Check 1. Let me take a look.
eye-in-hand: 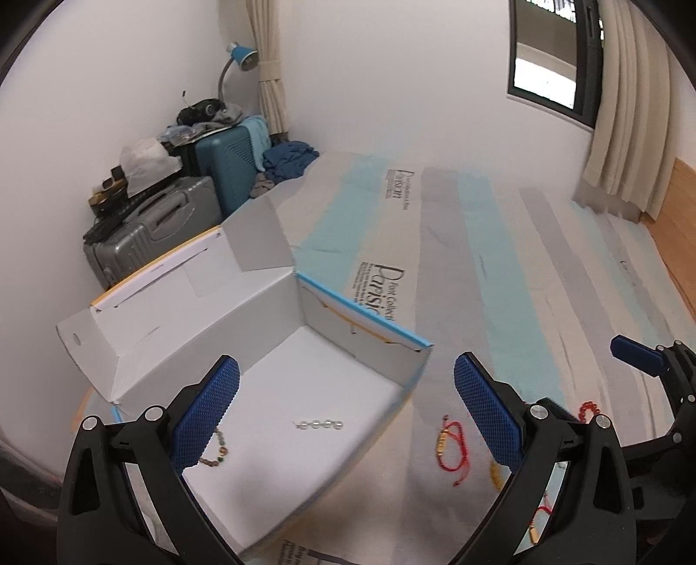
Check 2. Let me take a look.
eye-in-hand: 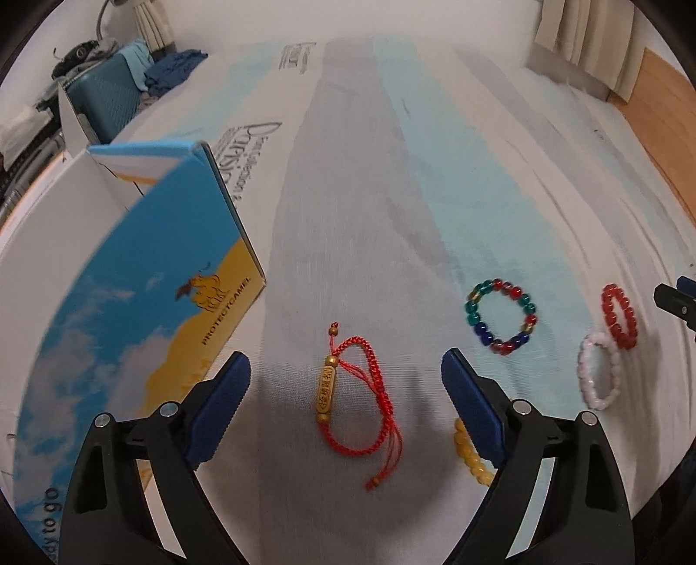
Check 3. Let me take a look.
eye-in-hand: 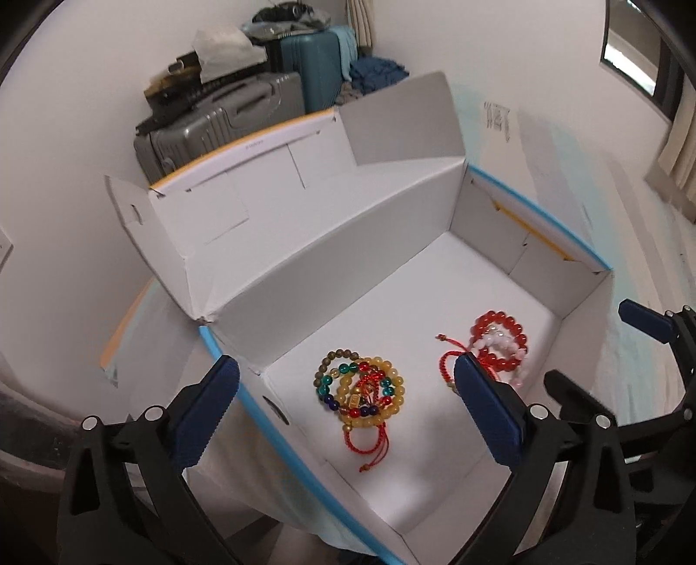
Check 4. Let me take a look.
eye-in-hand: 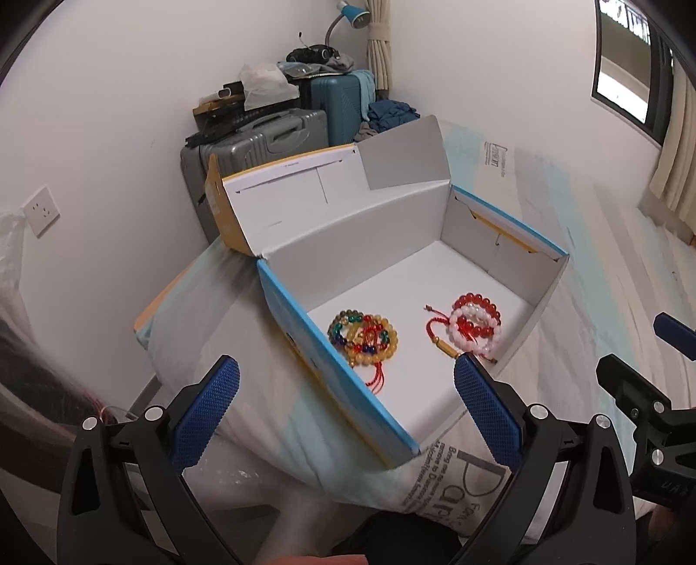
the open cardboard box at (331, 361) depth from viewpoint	20.1 cm
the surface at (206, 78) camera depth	56.7 cm
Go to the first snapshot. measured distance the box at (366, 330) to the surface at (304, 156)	93.4 cm
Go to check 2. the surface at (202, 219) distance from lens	11.3 cm
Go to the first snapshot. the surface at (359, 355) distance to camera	40.7 cm
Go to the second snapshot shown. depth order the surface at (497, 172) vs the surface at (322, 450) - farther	The surface at (497, 172)
